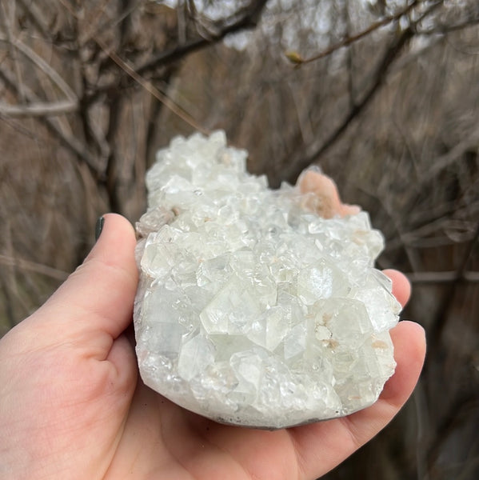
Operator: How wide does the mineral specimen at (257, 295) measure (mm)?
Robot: about 92 mm
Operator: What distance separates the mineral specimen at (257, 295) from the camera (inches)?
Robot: about 8 in
